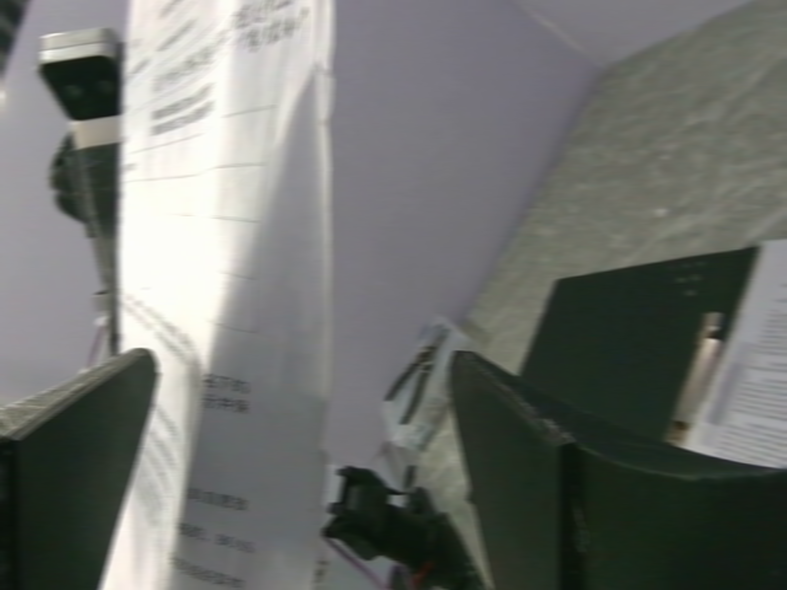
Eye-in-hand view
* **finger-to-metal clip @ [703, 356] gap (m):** 0.426
